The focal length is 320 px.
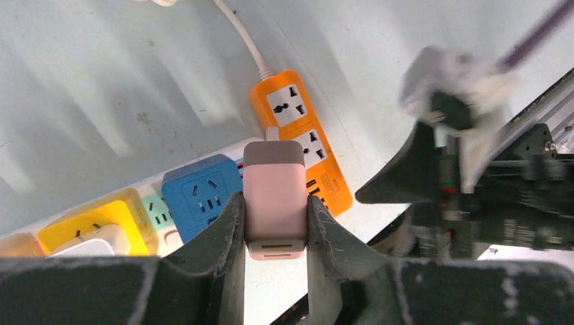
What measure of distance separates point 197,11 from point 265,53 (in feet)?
0.255

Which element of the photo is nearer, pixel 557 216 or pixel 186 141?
pixel 557 216

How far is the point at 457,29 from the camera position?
41.1 centimetres

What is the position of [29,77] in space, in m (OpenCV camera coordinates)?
(-0.223, -0.074, 0.270)

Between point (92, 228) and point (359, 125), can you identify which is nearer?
point (92, 228)

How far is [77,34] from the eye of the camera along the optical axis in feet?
0.912

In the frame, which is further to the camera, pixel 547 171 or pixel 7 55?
pixel 7 55

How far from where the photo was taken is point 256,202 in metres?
0.127

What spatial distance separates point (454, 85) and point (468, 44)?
0.323 metres

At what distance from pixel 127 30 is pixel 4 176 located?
0.168 metres

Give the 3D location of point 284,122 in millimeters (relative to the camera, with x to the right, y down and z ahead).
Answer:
(-2, -39, 314)

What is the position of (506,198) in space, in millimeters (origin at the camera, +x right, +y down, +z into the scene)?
(139, 23, 200)

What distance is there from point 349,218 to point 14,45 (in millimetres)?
372

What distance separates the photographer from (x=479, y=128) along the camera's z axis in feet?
0.580

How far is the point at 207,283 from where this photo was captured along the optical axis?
2.00 inches

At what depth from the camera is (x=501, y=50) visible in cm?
43.9

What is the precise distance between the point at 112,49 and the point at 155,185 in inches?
5.16

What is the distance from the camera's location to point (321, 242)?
8.9 cm

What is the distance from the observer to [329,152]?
13.17 inches

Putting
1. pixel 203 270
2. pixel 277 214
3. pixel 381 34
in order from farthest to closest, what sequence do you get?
pixel 381 34 → pixel 277 214 → pixel 203 270

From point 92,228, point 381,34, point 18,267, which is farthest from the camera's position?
point 381,34

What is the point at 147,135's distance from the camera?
30.5 cm

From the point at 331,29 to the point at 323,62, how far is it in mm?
38
